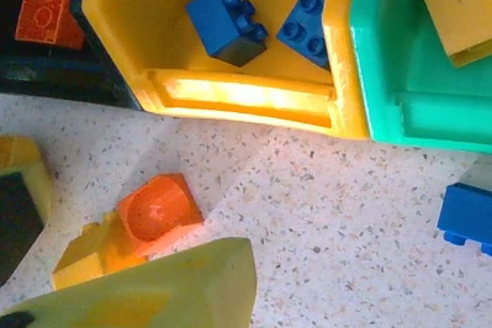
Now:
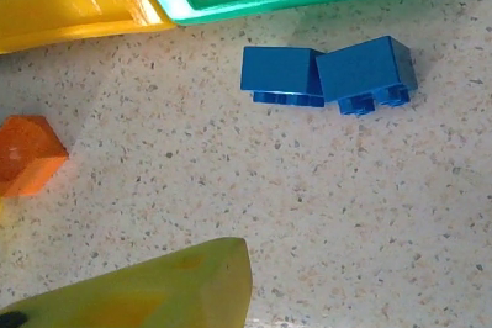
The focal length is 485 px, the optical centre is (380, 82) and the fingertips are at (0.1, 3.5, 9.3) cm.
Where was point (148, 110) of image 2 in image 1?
[301, 198]
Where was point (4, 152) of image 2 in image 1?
[145, 208]
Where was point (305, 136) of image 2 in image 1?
[471, 268]
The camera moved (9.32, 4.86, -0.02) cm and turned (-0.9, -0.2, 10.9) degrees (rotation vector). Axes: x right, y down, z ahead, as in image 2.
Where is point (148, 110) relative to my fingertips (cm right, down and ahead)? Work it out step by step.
Same point in image 1: (301, 198)
Lens distortion: small
Without the rotation = (301, 198) rotated by (0.9, 0.2, -10.9) degrees = (326, 203)
Parallax in x = 326 - 148 = 178 px
Pixels from centre = 326 - 380 = -54 px
Depth = (focal length × move right - pixels from centre × move ahead) / parallax = (485 × 9.32 - (-54) × (-0.02)) / 178 = (4520.2 - 1.08) / 178 = 4519.12 / 178 = 25.4 cm
Right of the camera = (x - centre x) × depth / focal length = (148 - 380) × 25.4 / 485 = -12.2 cm
Down from the camera = (y - centre y) × depth / focal length = (110 - 82) × 25.4 / 485 = 1.5 cm
From the fingertips = (right, down, depth) - fingertips = (-12.2, 1.5, 25.4) - (0.1, 3.5, 9.3) = (-12.3, -2.0, 16.1) cm
Is that point where the fingertips would close? no
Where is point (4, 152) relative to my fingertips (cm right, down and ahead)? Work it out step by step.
Same point in image 1: (145, 208)
Lens distortion: small
Without the rotation = (145, 208) rotated by (0.9, 0.2, -10.9) degrees = (175, 241)
Parallax in x = 175 - 4 = 171 px
Pixels from centre = 175 - 380 = -205 px
Depth = (focal length × move right - pixels from centre × move ahead) / parallax = (485 × 9.32 - (-205) × (-0.02)) / 171 = (4520.2 - 4.1) / 171 = 4516.1 / 171 = 26.4 cm
Right of the camera ≈ -20.8 cm
Down from the camera ≈ 3.9 cm
From the fingertips = (right, down, depth) - fingertips = (-20.8, 3.9, 26.4) - (0.1, 3.5, 9.3) = (-20.9, 0.4, 17.1) cm
Is that point where the fingertips would close? no
